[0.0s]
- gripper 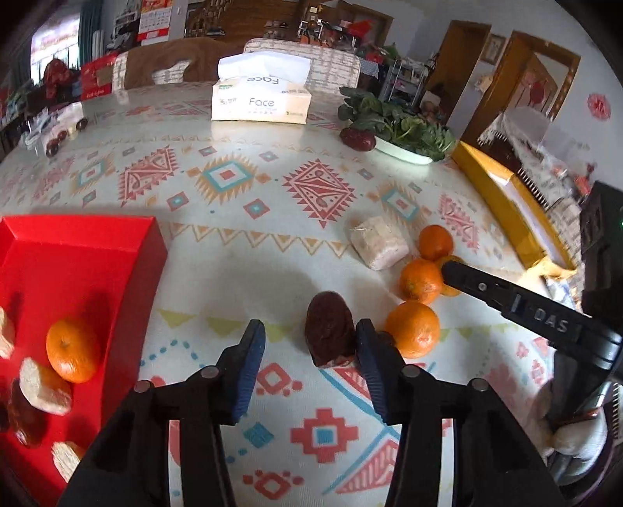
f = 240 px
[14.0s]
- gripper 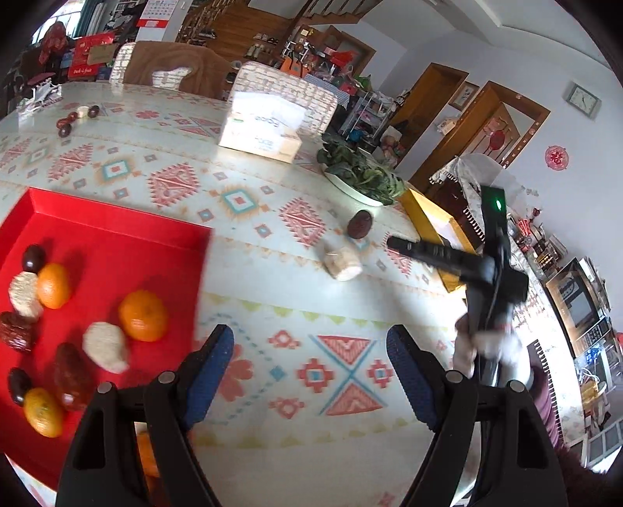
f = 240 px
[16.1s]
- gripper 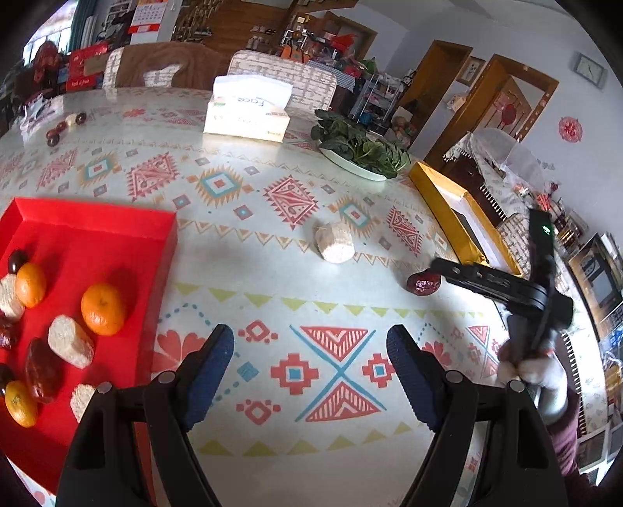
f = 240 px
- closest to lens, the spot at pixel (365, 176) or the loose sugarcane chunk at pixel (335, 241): the loose sugarcane chunk at pixel (335, 241)
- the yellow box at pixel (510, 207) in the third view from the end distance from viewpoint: 27.4 cm
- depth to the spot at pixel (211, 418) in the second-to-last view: 13.5 cm
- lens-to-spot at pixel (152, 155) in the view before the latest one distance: 26.6 cm
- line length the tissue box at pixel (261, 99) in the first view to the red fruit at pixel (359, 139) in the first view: 14.4 cm
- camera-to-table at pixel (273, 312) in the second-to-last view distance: 21.9 cm
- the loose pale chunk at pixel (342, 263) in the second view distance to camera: 27.0 cm
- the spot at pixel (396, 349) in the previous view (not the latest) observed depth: 10.1 cm
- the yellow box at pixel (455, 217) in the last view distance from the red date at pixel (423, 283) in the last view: 22.2 cm
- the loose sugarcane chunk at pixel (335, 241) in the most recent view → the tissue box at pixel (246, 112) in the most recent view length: 26.5 cm
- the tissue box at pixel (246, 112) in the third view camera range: 31.5 cm
